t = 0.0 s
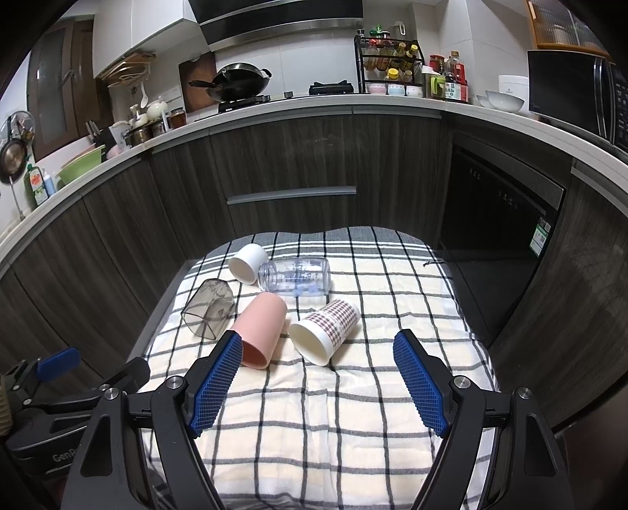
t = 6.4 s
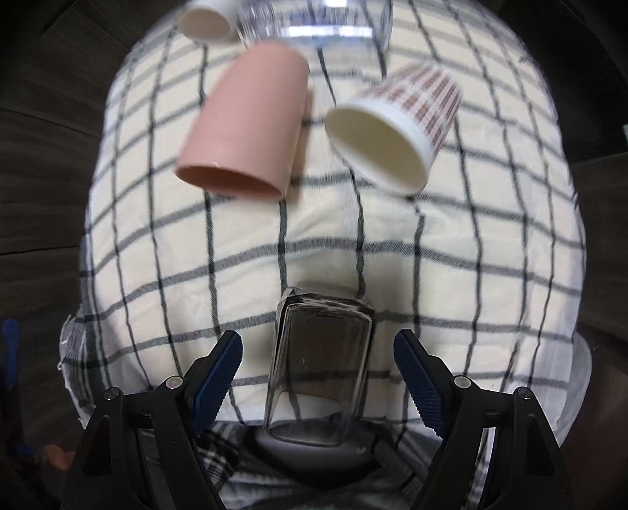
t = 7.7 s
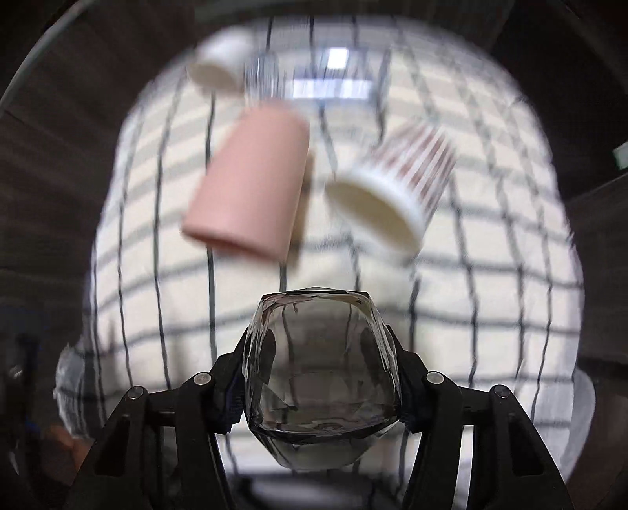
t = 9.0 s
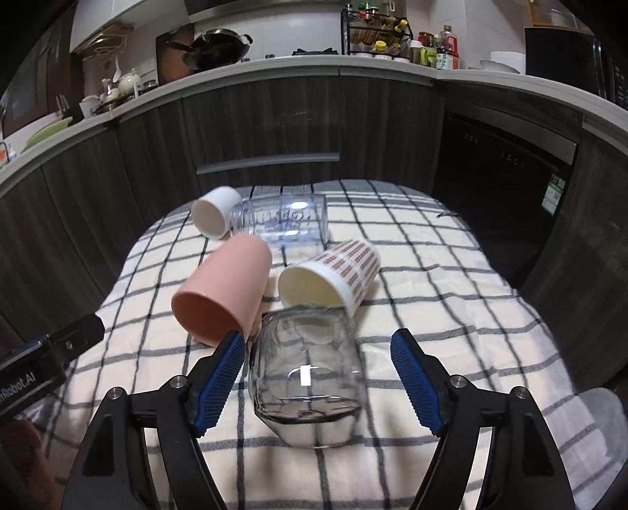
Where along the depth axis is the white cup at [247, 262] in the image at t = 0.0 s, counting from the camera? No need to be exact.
0.45 metres
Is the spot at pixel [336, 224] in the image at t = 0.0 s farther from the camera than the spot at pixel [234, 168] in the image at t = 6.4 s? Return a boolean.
True
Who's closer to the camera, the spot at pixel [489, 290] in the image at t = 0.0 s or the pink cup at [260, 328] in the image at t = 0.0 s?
The pink cup at [260, 328] in the image at t = 0.0 s
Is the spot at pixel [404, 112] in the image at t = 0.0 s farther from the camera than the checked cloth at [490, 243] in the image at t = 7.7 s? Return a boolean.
True
